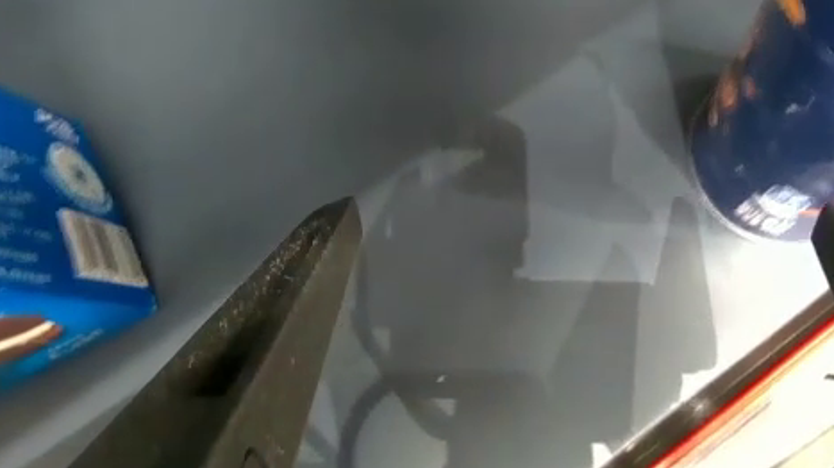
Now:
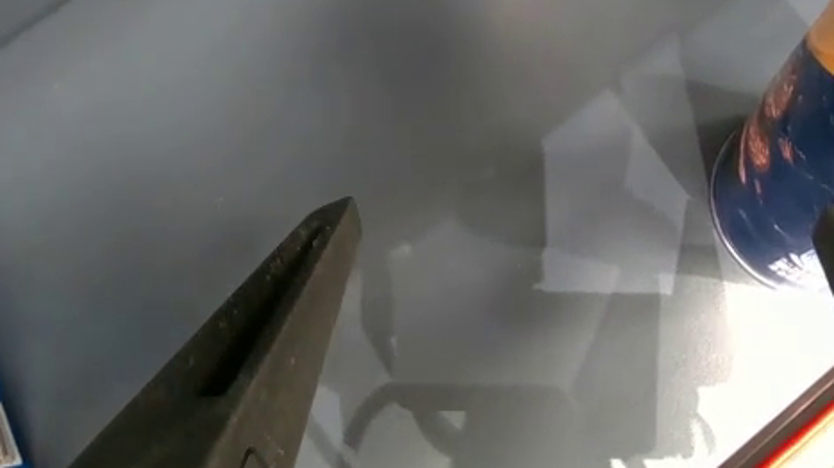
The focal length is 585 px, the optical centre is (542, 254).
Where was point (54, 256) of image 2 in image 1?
[171, 102]
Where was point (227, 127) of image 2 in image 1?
out of view
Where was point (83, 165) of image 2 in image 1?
[198, 18]
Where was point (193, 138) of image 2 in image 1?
out of view
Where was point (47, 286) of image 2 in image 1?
[164, 130]
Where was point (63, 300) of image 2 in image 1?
[179, 144]
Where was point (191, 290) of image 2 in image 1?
[303, 139]
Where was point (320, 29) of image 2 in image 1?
out of view
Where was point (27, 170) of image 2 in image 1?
[145, 21]
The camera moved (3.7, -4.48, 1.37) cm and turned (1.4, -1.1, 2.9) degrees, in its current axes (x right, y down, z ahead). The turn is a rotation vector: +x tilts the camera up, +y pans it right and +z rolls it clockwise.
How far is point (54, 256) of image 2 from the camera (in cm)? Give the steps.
Same point in image 1: (171, 102)
Lens distortion: too large to triangulate
Depth ≈ 20.4 cm
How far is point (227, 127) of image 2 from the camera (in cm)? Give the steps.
Same point in image 1: out of view, so can't triangulate
Depth ≈ 21.1 cm
